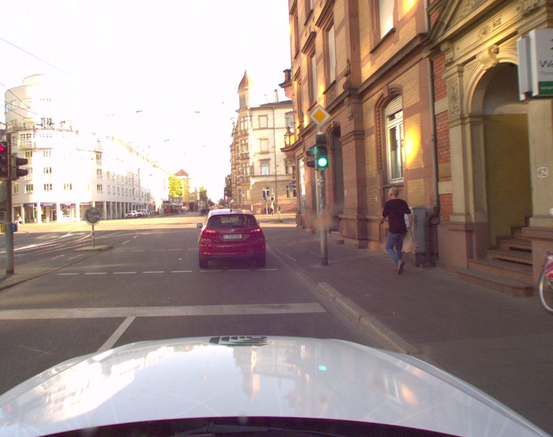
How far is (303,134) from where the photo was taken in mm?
16538

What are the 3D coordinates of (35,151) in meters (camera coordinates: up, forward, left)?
(10.87, 53.67, 40.01)

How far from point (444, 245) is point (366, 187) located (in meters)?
4.05

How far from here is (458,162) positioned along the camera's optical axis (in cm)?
691

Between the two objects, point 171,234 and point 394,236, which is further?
point 171,234

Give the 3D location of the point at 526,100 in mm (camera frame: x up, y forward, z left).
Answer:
(1338, 4342, -2802)

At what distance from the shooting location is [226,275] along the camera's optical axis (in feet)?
26.5

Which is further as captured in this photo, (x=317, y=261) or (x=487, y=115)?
(x=317, y=261)

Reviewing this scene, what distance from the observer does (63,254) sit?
36.9ft

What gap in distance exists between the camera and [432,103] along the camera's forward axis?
25.1 ft

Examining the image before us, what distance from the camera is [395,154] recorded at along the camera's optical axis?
1016 centimetres

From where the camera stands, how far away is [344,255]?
33.0 feet

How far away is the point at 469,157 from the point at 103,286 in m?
7.27

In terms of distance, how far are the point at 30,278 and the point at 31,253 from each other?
530 cm

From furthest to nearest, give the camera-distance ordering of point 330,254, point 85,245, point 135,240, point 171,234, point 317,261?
point 171,234
point 135,240
point 85,245
point 330,254
point 317,261

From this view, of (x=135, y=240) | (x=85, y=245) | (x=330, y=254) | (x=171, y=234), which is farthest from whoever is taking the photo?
(x=171, y=234)

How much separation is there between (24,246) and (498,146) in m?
16.8

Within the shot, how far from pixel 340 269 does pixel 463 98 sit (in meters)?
4.04

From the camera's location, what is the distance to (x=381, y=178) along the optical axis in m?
10.3

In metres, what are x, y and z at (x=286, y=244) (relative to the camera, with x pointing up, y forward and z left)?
(-0.94, 13.54, -0.32)

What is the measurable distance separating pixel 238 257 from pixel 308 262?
2096 millimetres

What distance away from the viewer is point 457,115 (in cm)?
677

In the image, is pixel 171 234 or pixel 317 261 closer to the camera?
pixel 317 261
